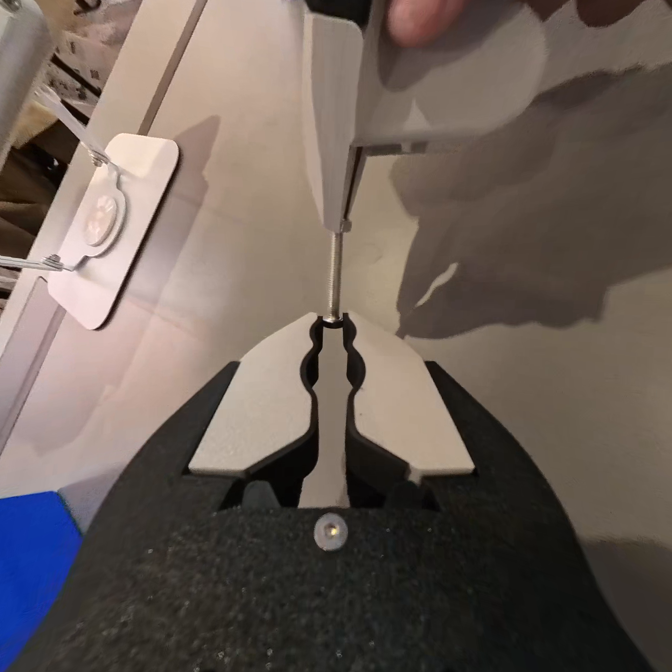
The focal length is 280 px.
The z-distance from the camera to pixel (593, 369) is 0.127 meters.
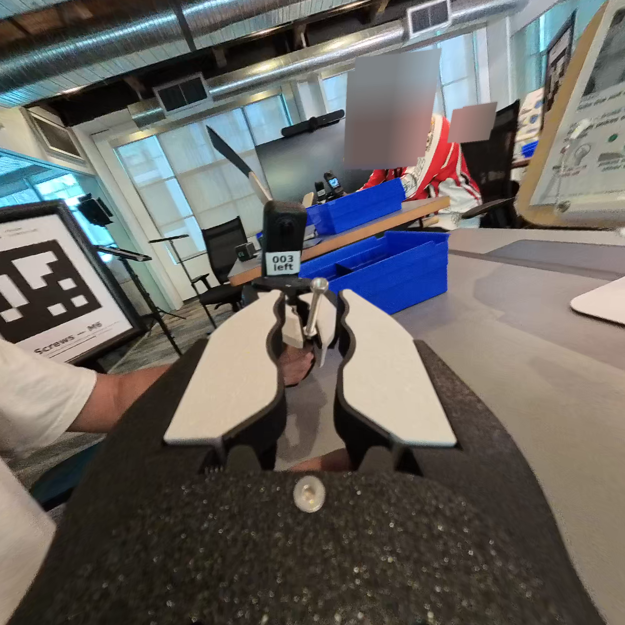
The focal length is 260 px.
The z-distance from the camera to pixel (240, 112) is 4.237 meters.
